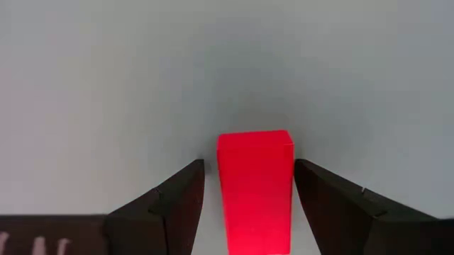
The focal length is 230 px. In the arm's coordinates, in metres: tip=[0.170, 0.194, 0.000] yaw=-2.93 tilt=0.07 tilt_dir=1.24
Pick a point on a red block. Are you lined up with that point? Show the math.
Red block: pixel (253, 191)
Spot straight below the gripper: (250, 167)
Gap right in the image ~ 0.001 m
Gap up in the image ~ -0.004 m
Image right, in the arm's axes = (cos(yaw), sin(yaw)) = (cos(-2.93), sin(-2.93)) = (-0.978, -0.210)
Image up, in the arm's axes = (-sin(yaw), cos(yaw)) = (0.210, -0.978)
Move = gap right * image right + gap up * image up = 0.001 * (-0.978, -0.210) + (-0.004) * (0.210, -0.978) = (-0.002, 0.004) m
Target = tip + move = (0.170, 0.194) + (-0.002, 0.004) = (0.168, 0.198) m
Distance to move = sqrt((-0.002)**2 + 0.004**2) = 0.004 m
Lined up (within 0.02 m)? 0.004 < 0.02, so yes
